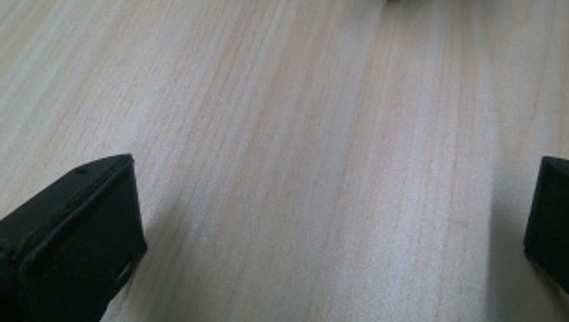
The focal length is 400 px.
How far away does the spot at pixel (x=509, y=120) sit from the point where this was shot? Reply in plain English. Roughly 110mm from the viewpoint.
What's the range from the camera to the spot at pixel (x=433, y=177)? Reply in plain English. About 104mm from the camera.
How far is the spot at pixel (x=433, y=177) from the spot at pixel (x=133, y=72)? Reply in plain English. They're about 91mm apart.
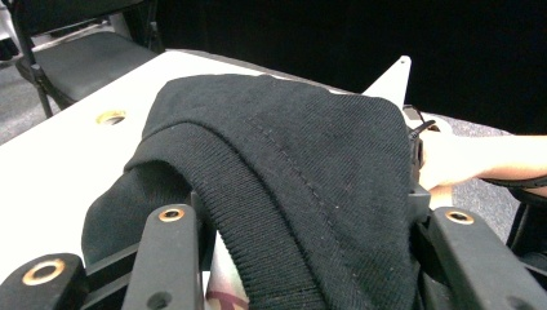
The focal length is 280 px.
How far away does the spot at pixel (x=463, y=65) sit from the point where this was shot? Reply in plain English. Roughly 1084mm from the viewpoint.
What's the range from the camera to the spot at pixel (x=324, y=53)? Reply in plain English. About 1270mm from the camera.
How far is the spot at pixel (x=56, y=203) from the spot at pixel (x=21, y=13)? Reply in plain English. They're about 699mm apart.
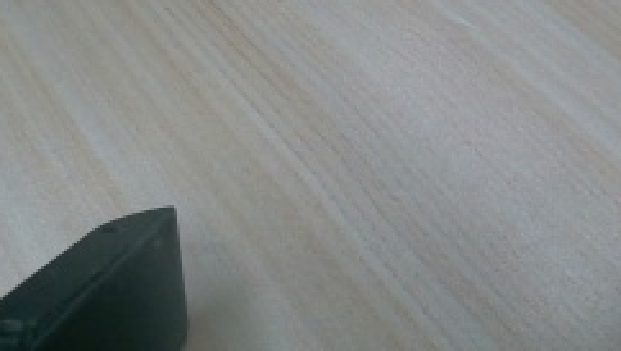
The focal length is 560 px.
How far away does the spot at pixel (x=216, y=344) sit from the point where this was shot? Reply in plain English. Roughly 101mm from the viewpoint.
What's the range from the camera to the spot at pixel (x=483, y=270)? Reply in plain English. About 100mm from the camera.
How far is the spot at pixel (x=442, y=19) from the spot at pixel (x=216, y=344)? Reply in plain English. They're about 88mm apart.
